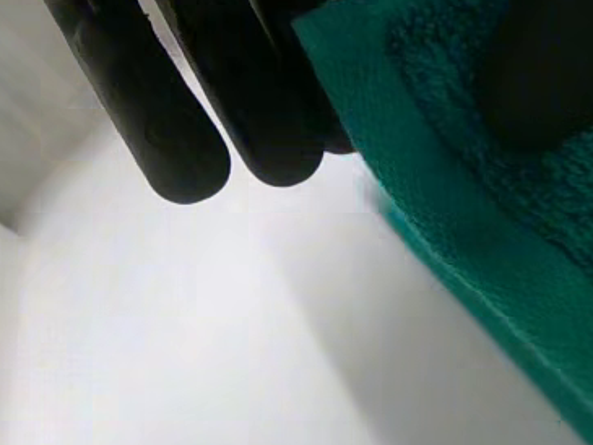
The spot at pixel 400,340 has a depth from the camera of 0.248 m.
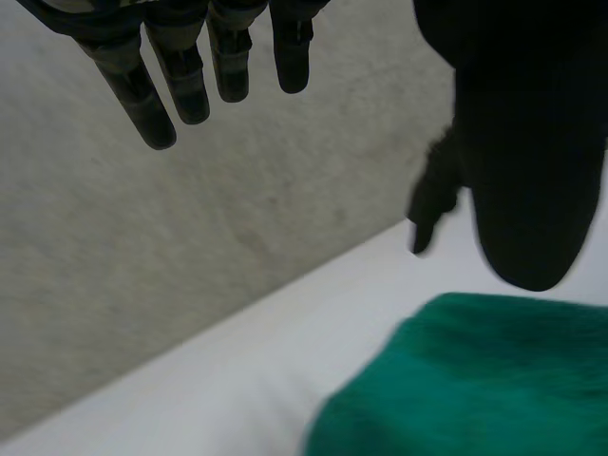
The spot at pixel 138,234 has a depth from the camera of 0.588 m.
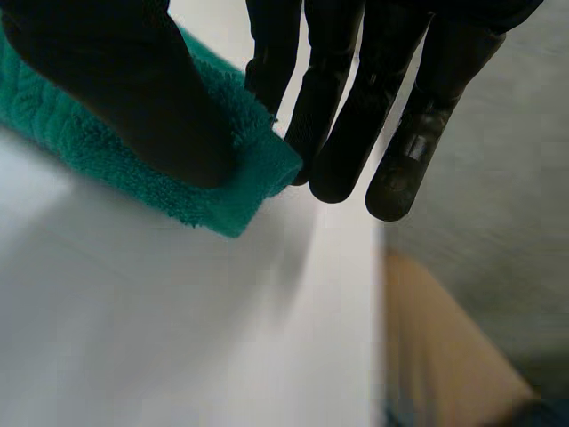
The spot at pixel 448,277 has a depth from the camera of 0.815 m.
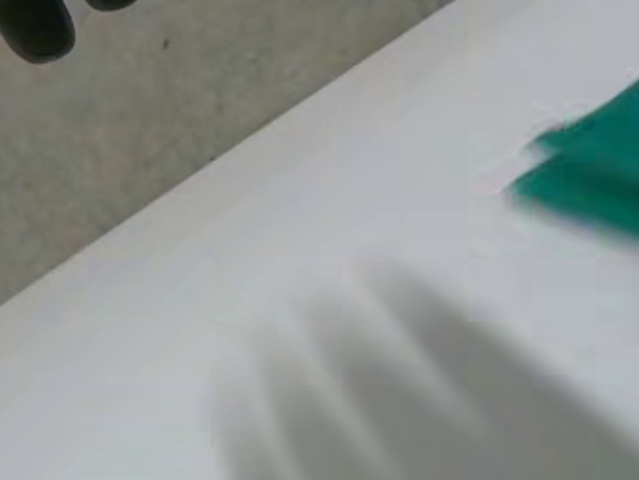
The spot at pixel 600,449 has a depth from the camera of 0.185 m.
